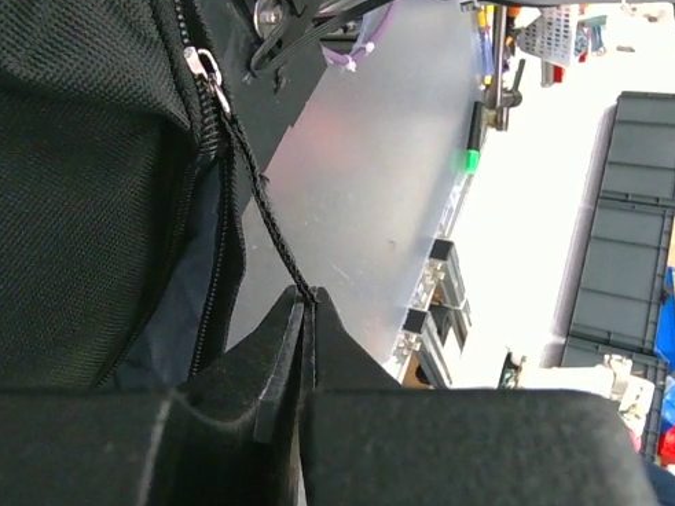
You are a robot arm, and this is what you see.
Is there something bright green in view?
Yes, a small green tip.

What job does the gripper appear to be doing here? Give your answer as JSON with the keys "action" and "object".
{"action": "pulling a zipper by its cord", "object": "black fabric bag"}

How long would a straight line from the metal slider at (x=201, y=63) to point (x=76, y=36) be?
Roughly 2.7 centimeters.

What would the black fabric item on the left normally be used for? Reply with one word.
Carrying

